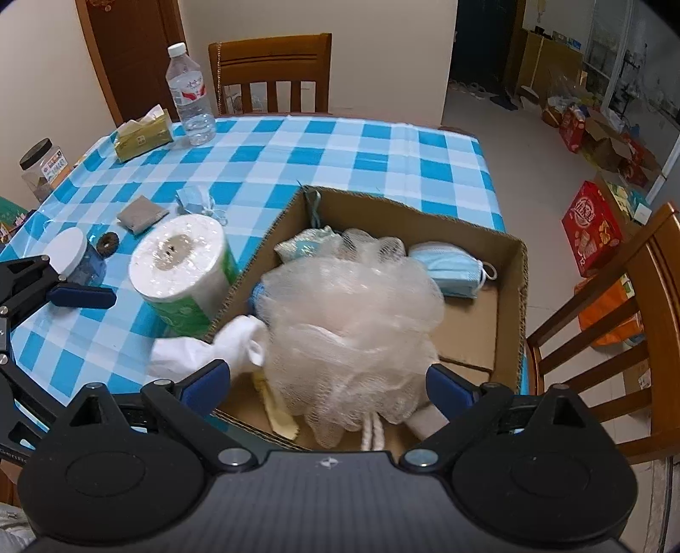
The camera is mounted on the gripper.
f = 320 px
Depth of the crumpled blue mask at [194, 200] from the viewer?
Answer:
15.4 in.
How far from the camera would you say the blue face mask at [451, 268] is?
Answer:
11.8 in.
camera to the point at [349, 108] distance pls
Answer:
74.7 in.
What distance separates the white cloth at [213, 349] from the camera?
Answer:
8.4 in.
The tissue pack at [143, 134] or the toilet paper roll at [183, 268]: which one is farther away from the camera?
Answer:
The tissue pack.
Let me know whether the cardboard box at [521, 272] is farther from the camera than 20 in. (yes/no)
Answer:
No.
